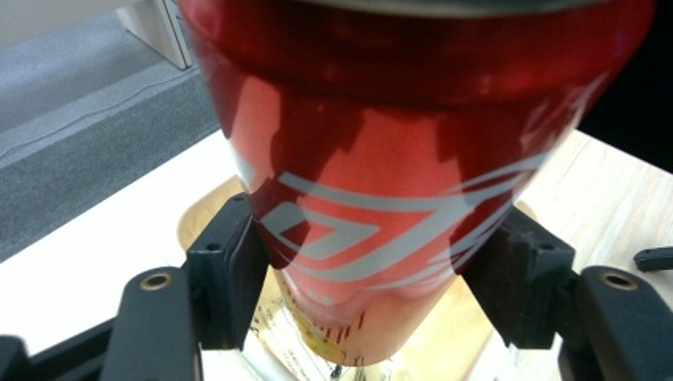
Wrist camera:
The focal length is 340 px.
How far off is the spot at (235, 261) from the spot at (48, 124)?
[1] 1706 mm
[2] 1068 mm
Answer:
[1] 1706 mm
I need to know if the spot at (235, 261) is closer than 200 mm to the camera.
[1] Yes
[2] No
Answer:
[1] Yes
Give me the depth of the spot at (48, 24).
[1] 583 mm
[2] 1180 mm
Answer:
[2] 1180 mm
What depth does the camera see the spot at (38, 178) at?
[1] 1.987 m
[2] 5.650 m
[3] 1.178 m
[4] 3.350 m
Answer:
[3] 1.178 m
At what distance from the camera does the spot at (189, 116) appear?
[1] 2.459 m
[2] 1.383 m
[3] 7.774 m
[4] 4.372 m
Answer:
[2] 1.383 m
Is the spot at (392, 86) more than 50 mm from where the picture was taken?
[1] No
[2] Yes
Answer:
[1] No
